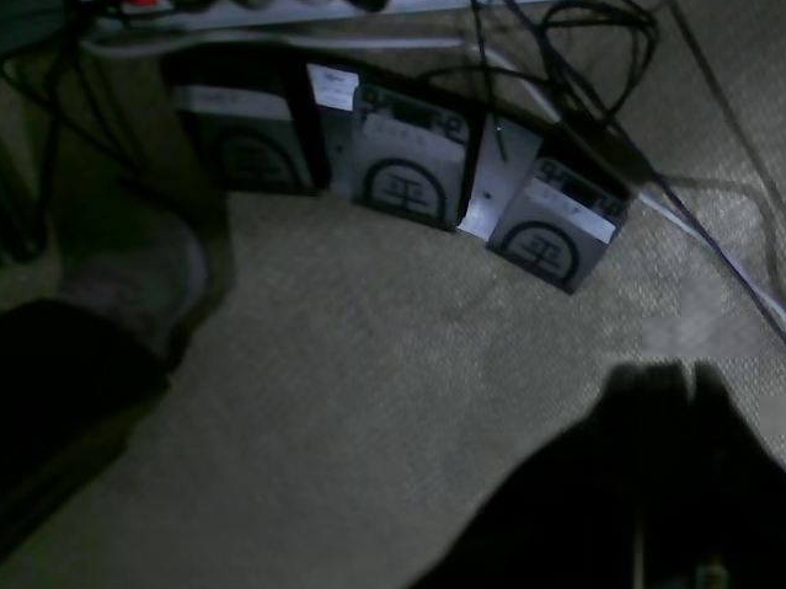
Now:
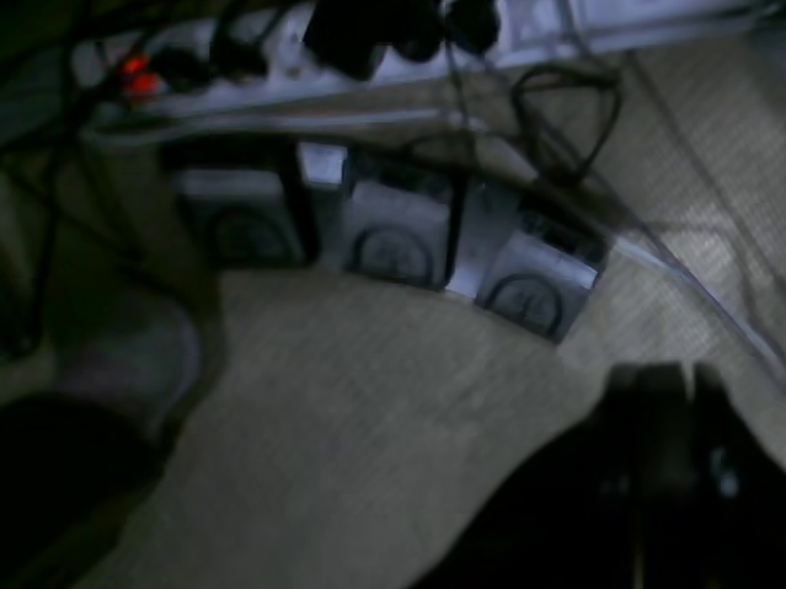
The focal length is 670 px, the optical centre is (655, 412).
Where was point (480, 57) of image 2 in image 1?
out of view
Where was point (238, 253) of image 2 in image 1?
[244, 175]
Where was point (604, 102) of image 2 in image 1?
[637, 44]
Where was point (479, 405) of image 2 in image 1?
[486, 346]
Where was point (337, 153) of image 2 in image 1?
[348, 79]
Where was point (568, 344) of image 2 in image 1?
[581, 295]
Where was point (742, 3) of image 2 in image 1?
out of view
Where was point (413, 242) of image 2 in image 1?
[426, 180]
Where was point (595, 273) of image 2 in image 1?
[614, 227]
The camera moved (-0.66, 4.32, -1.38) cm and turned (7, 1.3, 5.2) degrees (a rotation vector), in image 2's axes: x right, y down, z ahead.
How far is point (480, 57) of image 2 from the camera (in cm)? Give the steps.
Same point in image 1: out of view, so can't triangulate
Depth ≈ 46.6 cm
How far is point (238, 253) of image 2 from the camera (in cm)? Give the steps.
Same point in image 1: (244, 175)
Lens distortion: small
Without the rotation = (244, 175) rotated by (-7, -1.3, -5.2) degrees = (220, 299)
Disparity in y = 299 - 253 = 46 px
Pixels from centre = 299 - 412 = -113 px
Depth = (focal length * move down - pixels from centre * move ahead) / disparity = (670 * 4.32 - (-113) * (-1.38)) / 46 = (2894.4 - 155.94) / 46 = 2738.46 / 46 = 59.5 cm
